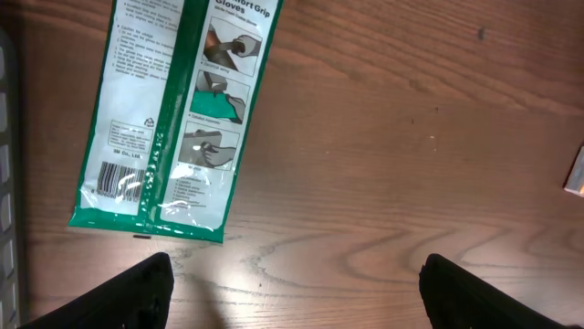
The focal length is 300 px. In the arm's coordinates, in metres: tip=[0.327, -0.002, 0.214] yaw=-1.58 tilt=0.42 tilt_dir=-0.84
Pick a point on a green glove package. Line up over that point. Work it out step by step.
Green glove package: pixel (187, 46)
Spot straight below the gripper: (226, 162)
Gap right in the image ≈ -0.031 m
Gap up in the image ≈ 0.107 m
Image right, in the arm's axes = (cos(yaw), sin(yaw)) = (cos(-1.58), sin(-1.58)) = (-0.009, -1.000)
Image up, in the arm's axes = (-sin(yaw), cos(yaw)) = (1.000, -0.009)
Move = gap right × image right + gap up × image up = -0.031 × (-0.009, -1.000) + 0.107 × (1.000, -0.009) = (0.107, 0.030) m
Target = tip + move = (0.327, -0.002) + (0.107, 0.030) = (0.434, 0.028) m
Distance to move = √(0.107² + 0.030²) = 0.111 m
Already lined up (within 0.02 m)? 0.111 ≥ 0.02, so no
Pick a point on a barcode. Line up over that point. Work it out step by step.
Barcode: pixel (120, 178)
Spot straight below the gripper: (226, 162)
Gap right in the image ≈ -0.094 m
Gap up in the image ≈ -0.010 m
Image right, in the arm's axes = (cos(yaw), sin(yaw)) = (cos(-1.58), sin(-1.58)) = (-0.009, -1.000)
Image up, in the arm's axes = (-sin(yaw), cos(yaw)) = (1.000, -0.009)
Move = gap right × image right + gap up × image up = -0.094 × (-0.009, -1.000) + (-0.010) × (1.000, -0.009) = (-0.009, 0.094) m
Target = tip + move = (0.327, -0.002) + (-0.009, 0.094) = (0.318, 0.092) m
Distance to move = √((-0.009)² + 0.094²) = 0.094 m
Already lined up (within 0.02 m)? 0.094 ≥ 0.02, so no
